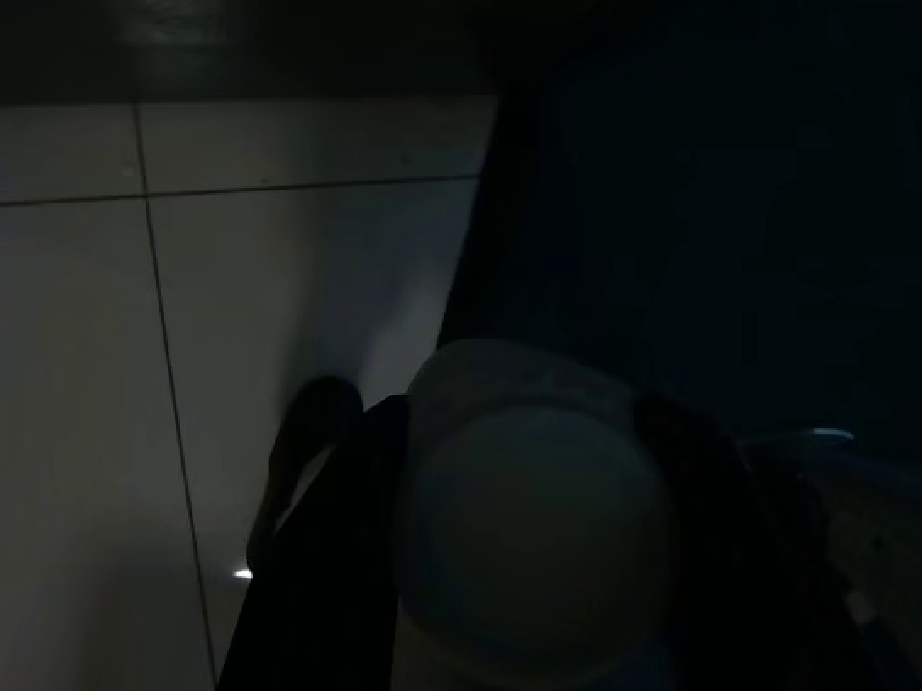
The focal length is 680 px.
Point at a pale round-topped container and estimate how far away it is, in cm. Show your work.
Pixel: (533, 517)
Edge pixels: (396, 500), (676, 538)
Span in pixels = √((676 − 396)² + (538 − 500)²) = 283 px
Real span ≈ 3.7 cm
Distance = focal length × real span / span in pixels = 680 × 3.7 / 283 = 8.9 cm
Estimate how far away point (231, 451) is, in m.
0.61
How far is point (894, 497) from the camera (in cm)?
33.5
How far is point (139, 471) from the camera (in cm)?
60.0
